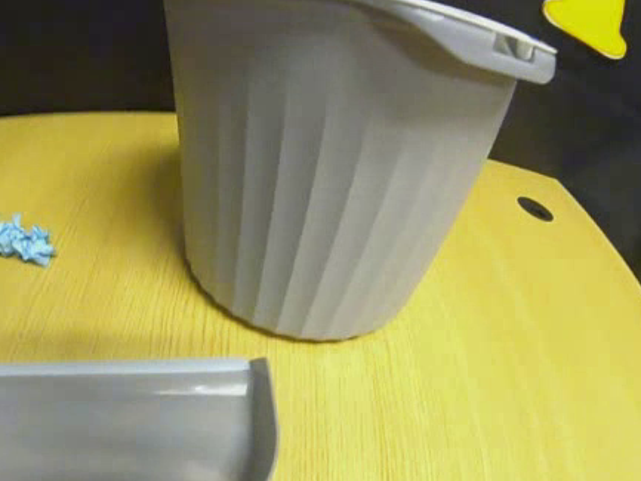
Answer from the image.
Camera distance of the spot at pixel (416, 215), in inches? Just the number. 9.4
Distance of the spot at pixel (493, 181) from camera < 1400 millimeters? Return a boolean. True
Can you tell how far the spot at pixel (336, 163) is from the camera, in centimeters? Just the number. 21.4
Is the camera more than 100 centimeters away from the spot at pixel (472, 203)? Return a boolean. False
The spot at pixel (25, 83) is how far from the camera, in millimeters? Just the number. 493
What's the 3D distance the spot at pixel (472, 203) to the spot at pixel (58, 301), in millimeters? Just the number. 430
